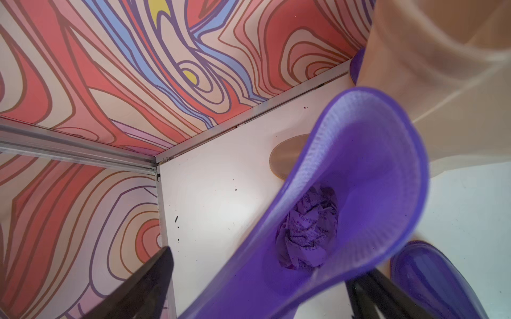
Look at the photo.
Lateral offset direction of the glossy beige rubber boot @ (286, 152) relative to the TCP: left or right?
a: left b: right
b: right
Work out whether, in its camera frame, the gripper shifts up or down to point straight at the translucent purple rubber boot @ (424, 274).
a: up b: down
b: down
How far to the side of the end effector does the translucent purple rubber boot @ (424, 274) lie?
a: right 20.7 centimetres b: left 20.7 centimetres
a: right 20.7 centimetres
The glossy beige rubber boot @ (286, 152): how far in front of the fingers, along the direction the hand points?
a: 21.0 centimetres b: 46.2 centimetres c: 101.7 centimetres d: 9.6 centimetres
a: 21.0 centimetres
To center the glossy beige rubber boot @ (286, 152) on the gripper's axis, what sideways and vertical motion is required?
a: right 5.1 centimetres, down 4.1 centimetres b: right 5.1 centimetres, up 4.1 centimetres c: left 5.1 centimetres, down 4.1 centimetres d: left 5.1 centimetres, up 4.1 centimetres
a: right 5.1 centimetres, down 4.1 centimetres
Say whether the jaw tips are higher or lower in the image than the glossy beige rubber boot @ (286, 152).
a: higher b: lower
b: lower
